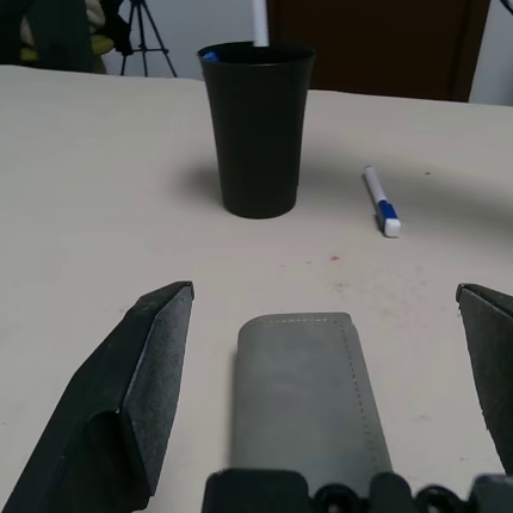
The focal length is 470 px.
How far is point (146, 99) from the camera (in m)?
0.638
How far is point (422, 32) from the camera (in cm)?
179.9
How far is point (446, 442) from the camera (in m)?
0.198
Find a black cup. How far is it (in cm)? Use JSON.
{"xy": [258, 85], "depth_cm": 29.4}
